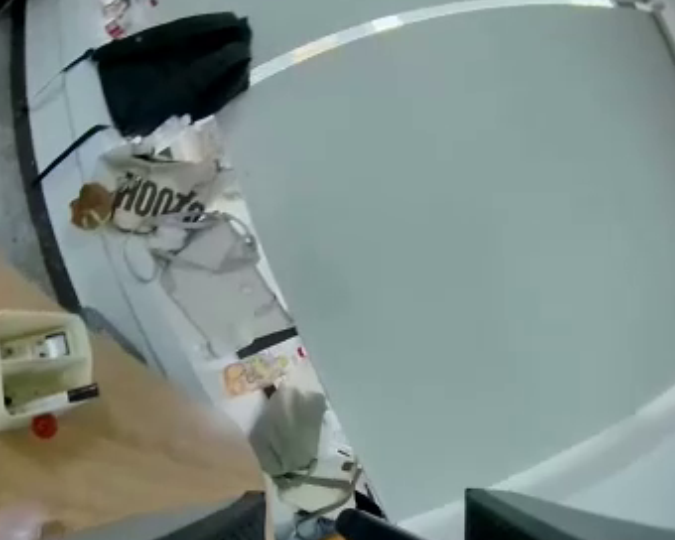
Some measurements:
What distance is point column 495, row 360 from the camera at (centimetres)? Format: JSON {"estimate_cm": 90.9}
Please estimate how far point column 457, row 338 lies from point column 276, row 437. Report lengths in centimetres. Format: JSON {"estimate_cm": 66.8}
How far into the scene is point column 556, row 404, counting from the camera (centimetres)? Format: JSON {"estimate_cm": 88.1}
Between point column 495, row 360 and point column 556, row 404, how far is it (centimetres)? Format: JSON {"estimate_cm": 35.1}
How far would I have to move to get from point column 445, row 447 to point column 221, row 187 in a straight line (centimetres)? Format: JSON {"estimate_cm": 116.6}
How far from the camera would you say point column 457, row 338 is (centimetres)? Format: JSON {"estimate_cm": 92.3}
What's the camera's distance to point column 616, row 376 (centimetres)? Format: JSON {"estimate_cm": 85.5}
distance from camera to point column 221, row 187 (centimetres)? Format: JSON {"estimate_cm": 90.5}
